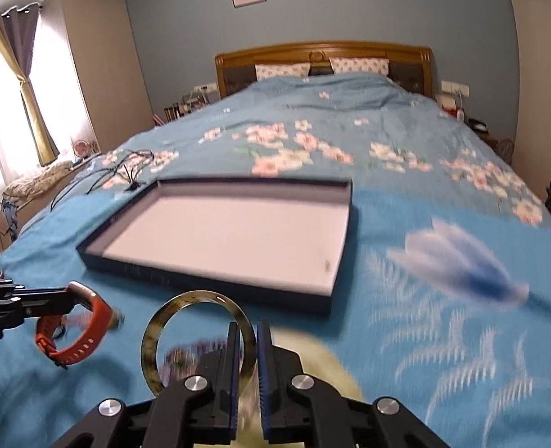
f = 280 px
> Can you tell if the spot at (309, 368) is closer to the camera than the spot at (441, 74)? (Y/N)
Y
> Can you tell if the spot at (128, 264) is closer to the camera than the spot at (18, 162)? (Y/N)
Y
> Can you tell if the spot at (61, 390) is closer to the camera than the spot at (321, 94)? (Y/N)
Y
